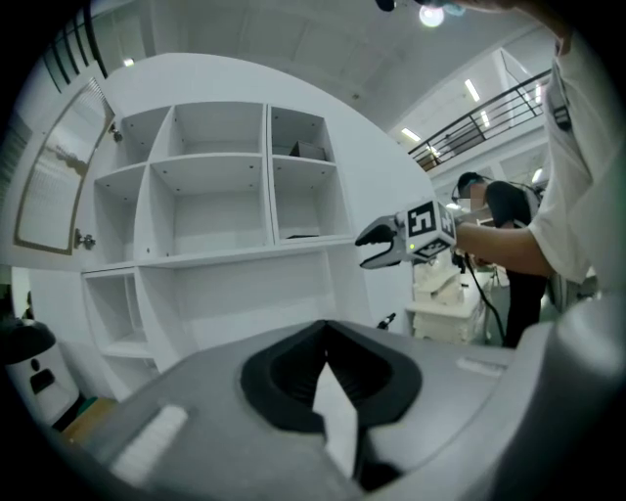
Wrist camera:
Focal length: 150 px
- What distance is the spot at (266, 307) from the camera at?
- 640 millimetres
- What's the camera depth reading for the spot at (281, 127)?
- 649 millimetres
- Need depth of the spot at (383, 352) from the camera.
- 61 millimetres
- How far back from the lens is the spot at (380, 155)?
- 1251 millimetres
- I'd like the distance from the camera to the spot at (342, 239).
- 544 millimetres
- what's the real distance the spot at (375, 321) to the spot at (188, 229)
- 1181 millimetres
